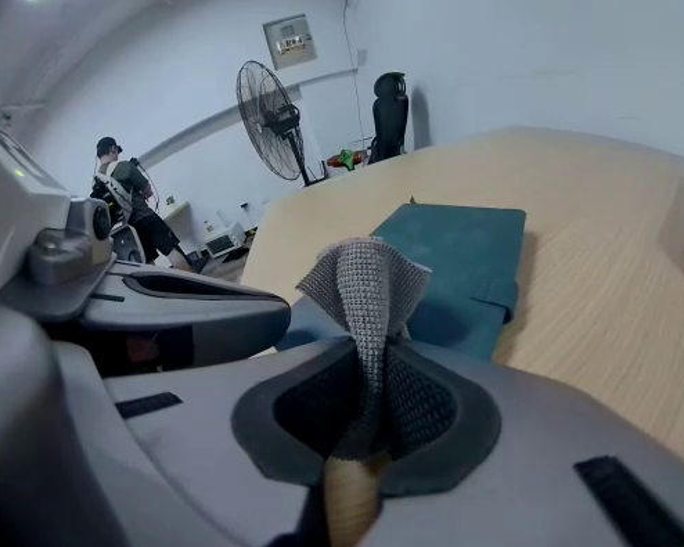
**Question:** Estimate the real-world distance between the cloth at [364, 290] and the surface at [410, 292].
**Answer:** In the real scene, the cloth at [364, 290] and the surface at [410, 292] are separated by 2.7 centimetres, point to point.

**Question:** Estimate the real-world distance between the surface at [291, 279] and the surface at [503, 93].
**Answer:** In the real scene, the surface at [291, 279] and the surface at [503, 93] are separated by 111.7 centimetres, point to point.

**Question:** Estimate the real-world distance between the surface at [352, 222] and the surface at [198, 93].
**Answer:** In the real scene, the surface at [352, 222] and the surface at [198, 93] are separated by 256.8 centimetres, point to point.

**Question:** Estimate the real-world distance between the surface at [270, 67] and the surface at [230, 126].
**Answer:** In the real scene, the surface at [270, 67] and the surface at [230, 126] are separated by 74.9 centimetres, point to point.

